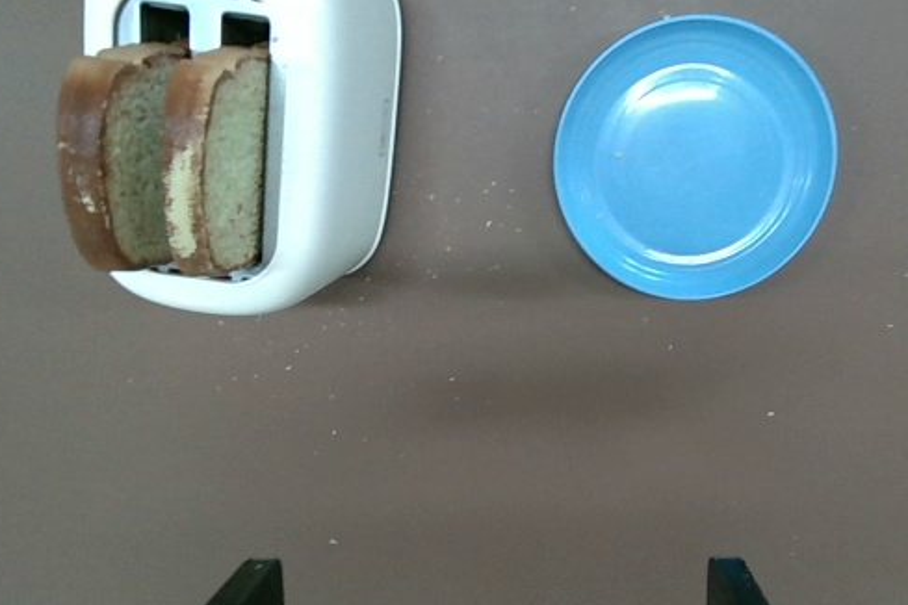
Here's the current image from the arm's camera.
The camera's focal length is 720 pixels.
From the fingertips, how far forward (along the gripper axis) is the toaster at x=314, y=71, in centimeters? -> 21.8 centimeters
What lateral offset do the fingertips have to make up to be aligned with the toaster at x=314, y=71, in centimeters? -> Left 10.7 centimeters
